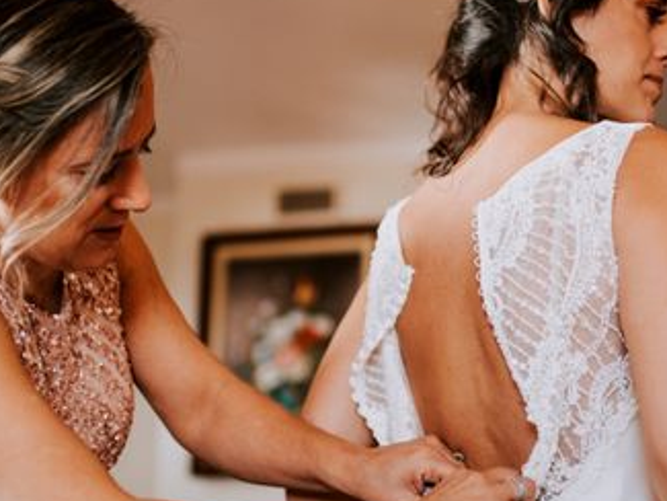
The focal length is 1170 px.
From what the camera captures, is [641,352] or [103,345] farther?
[103,345]

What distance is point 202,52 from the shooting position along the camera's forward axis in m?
4.47

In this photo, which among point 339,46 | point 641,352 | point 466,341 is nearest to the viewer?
point 641,352

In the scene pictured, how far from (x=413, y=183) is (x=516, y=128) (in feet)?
12.5

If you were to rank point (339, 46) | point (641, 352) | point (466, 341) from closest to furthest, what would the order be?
point (641, 352) → point (466, 341) → point (339, 46)

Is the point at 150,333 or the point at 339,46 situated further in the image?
the point at 339,46

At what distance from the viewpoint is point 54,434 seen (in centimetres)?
104

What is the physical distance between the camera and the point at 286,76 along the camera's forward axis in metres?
4.67

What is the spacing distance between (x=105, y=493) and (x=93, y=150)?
14.4 inches

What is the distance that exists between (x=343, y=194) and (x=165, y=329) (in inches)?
151

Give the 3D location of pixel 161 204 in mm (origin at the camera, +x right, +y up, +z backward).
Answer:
(-918, 245, -6223)

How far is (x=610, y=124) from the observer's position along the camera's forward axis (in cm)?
130

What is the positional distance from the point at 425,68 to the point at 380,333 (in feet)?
10.1

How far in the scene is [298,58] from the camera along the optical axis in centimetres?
450

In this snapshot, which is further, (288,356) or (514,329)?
(288,356)

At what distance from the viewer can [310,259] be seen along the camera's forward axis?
5263 millimetres

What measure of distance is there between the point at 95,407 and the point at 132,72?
1.29 ft

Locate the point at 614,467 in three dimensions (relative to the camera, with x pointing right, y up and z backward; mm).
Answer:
(307, -237, -1268)

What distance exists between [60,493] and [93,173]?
1.13 ft

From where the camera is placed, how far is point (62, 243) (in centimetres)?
126

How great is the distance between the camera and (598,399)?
4.15 feet

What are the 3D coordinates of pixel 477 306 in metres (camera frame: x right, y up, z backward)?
(0.17, -0.07, -1.38)

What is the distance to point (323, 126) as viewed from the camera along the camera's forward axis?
16.9 feet
